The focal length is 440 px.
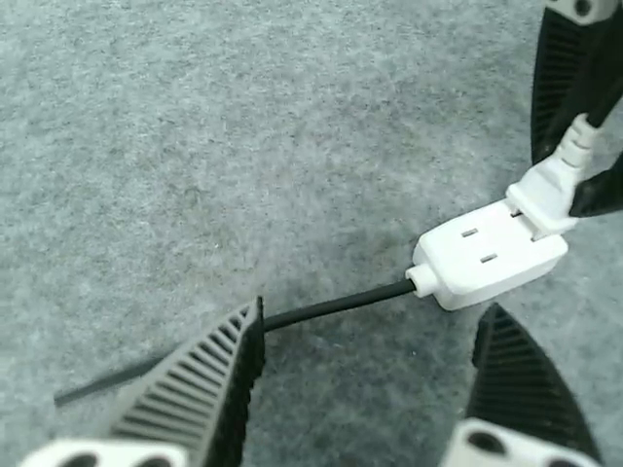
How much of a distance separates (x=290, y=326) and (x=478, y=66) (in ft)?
0.453

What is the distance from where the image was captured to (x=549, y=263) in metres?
0.146

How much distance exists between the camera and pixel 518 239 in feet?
0.479

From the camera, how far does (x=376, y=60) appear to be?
0.649 ft

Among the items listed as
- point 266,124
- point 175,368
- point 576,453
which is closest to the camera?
point 576,453

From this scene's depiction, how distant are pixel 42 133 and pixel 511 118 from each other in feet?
0.662

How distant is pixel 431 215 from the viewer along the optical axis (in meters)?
0.164

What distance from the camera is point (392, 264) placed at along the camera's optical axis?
15.7 centimetres

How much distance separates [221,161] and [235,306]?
6.3cm

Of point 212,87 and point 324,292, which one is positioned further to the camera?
point 212,87

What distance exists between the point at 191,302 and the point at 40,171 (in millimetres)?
93

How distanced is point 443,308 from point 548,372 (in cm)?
6.4

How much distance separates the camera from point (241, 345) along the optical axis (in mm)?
104

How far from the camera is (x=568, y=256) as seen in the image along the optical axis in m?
0.154

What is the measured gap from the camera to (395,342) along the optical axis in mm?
146

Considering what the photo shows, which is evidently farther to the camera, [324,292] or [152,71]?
[152,71]

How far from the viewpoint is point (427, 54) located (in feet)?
0.646

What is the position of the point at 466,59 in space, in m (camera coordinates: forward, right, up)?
(0.194, 0.069, 0.077)

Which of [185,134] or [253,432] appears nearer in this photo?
[253,432]

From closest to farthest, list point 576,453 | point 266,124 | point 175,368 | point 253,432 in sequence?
1. point 576,453
2. point 175,368
3. point 253,432
4. point 266,124

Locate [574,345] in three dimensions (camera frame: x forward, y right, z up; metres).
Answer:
(0.141, 0.085, -0.036)

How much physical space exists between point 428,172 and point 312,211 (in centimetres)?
4.8

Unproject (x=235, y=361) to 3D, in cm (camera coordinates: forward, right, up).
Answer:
(9.9, -1.7, -2.8)
